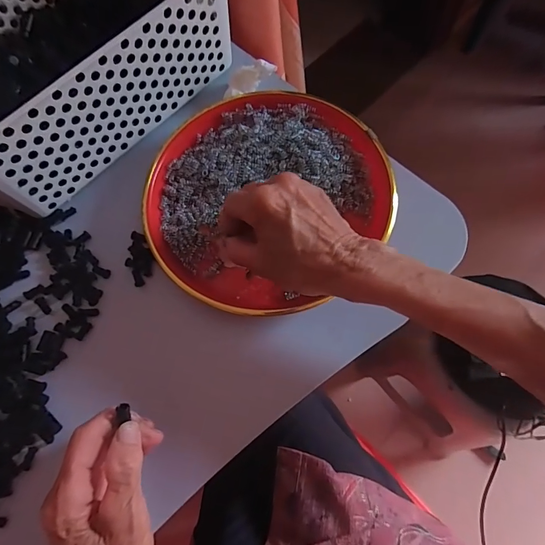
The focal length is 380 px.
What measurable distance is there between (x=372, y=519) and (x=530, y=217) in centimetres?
123.9

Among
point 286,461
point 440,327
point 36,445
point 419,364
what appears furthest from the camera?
point 419,364

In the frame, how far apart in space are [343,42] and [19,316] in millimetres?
1649

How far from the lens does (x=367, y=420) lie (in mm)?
965

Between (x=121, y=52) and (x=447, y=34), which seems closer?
(x=121, y=52)

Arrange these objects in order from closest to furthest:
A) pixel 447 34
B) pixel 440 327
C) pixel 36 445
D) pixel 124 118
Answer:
1. pixel 440 327
2. pixel 36 445
3. pixel 124 118
4. pixel 447 34

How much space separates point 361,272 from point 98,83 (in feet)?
0.850

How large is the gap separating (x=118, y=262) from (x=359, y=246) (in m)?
0.221

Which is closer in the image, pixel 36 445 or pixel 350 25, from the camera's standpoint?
pixel 36 445

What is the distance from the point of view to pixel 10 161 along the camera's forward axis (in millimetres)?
295

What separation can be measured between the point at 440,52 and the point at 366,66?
28.3 cm

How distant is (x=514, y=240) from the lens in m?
1.306

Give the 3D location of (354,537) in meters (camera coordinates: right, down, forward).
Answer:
(0.081, 0.261, 0.371)

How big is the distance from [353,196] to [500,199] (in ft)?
4.005

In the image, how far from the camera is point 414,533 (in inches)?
15.07

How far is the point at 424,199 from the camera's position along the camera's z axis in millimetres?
353

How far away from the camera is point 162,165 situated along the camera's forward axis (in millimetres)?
357

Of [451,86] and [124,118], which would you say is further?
[451,86]

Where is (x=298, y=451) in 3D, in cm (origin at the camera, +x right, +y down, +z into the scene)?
(2.9, 19.7, 41.6)

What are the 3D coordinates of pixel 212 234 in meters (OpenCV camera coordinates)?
(-0.056, -0.035, 0.348)

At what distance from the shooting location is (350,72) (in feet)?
5.294

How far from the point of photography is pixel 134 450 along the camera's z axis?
24.5cm

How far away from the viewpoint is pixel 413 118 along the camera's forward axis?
1.395 m
